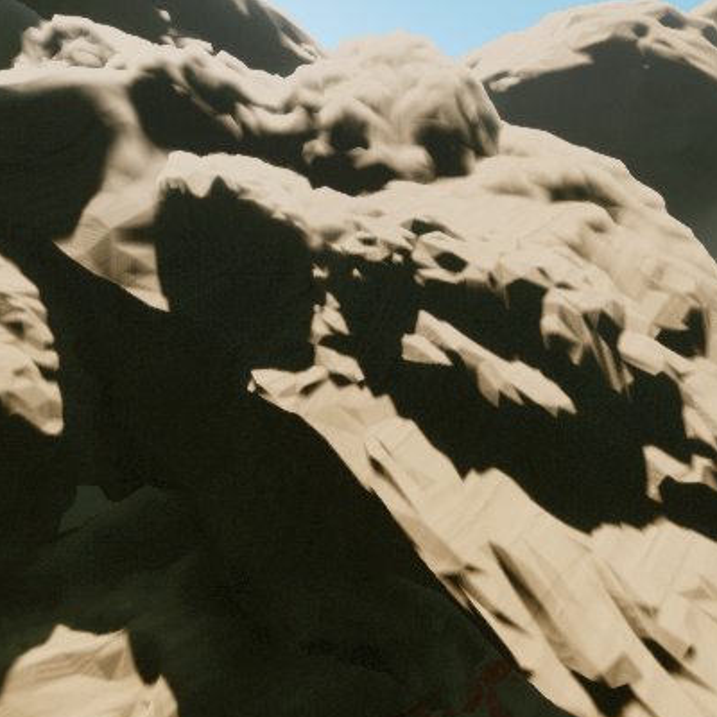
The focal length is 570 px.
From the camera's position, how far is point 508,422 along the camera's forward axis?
16276 millimetres

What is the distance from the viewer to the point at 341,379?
18.9 metres

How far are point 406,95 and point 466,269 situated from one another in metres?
13.1

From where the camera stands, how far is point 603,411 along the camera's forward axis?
53.8 ft

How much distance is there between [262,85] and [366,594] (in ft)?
83.6

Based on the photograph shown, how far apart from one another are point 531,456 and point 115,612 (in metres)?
12.9

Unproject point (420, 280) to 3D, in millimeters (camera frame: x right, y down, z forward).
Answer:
(2137, -2533, 19121)

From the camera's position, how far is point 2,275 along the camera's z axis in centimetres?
1947

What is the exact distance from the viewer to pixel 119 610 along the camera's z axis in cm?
1715

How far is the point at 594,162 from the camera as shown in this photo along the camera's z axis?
79.5ft

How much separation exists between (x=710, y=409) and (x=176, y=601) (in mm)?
17567

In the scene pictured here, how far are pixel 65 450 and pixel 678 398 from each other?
760 inches

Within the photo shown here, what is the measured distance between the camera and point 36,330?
19.1 metres

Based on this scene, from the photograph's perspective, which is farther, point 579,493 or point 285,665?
point 285,665

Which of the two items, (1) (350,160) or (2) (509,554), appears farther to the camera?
(1) (350,160)

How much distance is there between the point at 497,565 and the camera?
13.6 meters

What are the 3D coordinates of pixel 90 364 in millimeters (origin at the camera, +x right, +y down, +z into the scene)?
(-9117, 312, 21133)

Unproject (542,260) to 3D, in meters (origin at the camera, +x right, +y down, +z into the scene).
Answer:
(6.15, -3.20, 18.70)

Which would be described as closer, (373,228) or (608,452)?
(608,452)

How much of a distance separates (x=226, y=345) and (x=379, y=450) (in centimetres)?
693

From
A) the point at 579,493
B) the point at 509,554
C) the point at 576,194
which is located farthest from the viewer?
the point at 576,194

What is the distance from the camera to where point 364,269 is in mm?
20196

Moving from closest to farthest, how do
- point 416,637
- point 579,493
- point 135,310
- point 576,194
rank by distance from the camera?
point 579,493, point 416,637, point 135,310, point 576,194
